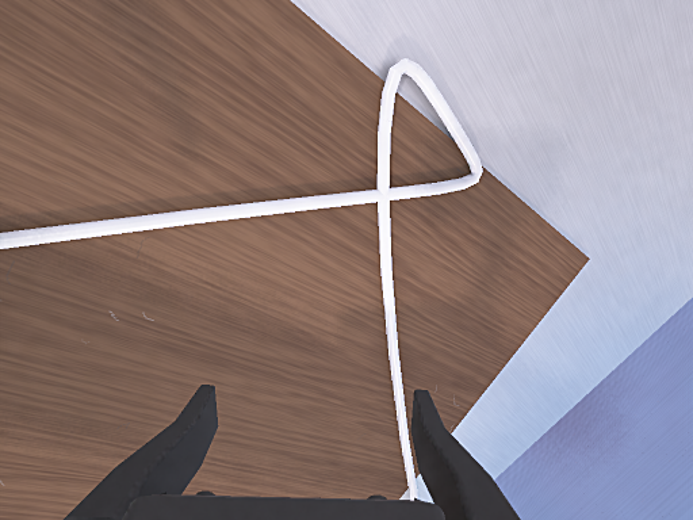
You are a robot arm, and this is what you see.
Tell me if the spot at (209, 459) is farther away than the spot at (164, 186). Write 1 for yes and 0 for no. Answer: 1
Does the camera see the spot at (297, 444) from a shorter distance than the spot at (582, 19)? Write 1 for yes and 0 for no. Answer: 0
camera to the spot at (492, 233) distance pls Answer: 0.245 m
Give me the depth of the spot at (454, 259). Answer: 0.243 m
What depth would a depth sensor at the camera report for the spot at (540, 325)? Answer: 0.299 m
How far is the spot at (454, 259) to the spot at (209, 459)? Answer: 0.174 m
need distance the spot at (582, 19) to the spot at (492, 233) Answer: 0.112 m
